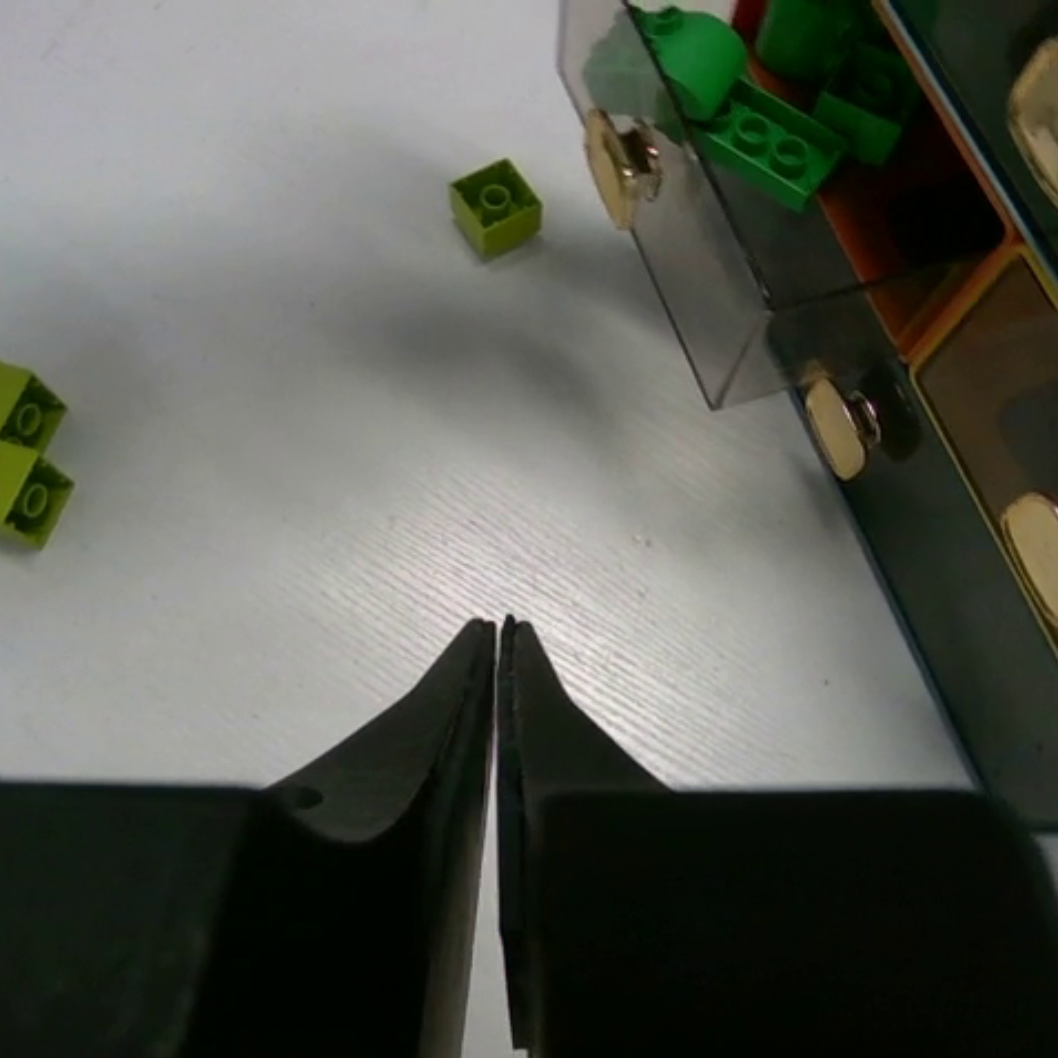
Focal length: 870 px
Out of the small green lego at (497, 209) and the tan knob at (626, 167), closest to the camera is the tan knob.
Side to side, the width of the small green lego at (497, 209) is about 1.4in.
